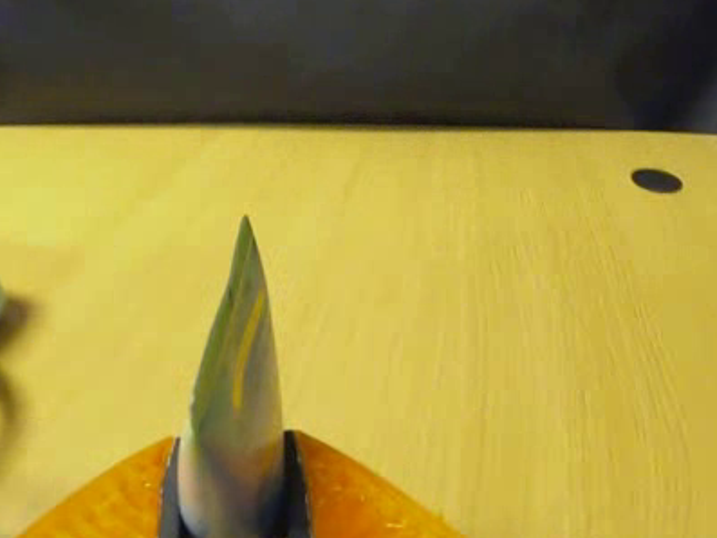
- How much is the distance from the surface at (163, 139) to the surface at (396, 445)? (in m) Format: JSON
- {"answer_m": 0.564}
- Estimate the camera's range to the surface at (125, 535). (in m) Format: JSON
- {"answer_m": 0.094}
- Camera distance of the surface at (163, 139)? (in m) Format: JSON
- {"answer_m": 0.704}
